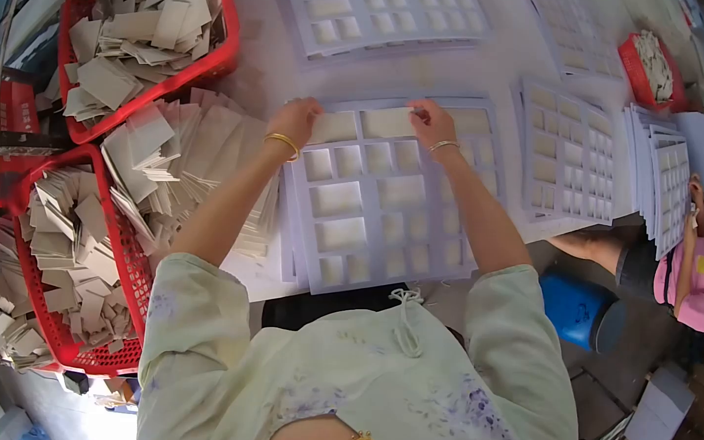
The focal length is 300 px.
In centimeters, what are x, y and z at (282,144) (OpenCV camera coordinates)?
(-10.0, -11.3, 43.0)

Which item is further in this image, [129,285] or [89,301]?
[89,301]

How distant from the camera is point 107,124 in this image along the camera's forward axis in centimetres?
38.5

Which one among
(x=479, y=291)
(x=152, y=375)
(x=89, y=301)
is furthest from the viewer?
(x=89, y=301)

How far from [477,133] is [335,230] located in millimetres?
356

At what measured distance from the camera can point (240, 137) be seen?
0.51 meters

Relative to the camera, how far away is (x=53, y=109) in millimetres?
444

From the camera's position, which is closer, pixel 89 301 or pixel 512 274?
pixel 512 274

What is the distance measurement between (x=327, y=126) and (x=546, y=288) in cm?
141.1

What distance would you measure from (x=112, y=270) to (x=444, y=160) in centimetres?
69.4

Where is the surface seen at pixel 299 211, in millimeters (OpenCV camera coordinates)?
(-96, -16, 546)

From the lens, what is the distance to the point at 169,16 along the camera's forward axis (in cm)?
40.1

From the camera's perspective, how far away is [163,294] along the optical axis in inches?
9.97

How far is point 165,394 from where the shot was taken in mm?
183

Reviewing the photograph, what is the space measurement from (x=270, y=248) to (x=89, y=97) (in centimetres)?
48.7

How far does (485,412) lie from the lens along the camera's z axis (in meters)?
0.21

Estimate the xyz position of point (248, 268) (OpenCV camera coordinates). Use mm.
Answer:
(-221, 104, 618)

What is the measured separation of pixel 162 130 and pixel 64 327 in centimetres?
62.0

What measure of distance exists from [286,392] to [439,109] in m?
0.47

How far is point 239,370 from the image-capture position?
251 mm

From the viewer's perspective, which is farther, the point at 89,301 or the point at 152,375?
the point at 89,301

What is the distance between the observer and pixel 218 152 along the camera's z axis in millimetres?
486

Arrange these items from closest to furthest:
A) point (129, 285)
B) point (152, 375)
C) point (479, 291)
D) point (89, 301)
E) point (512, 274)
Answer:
point (152, 375) → point (512, 274) → point (479, 291) → point (129, 285) → point (89, 301)
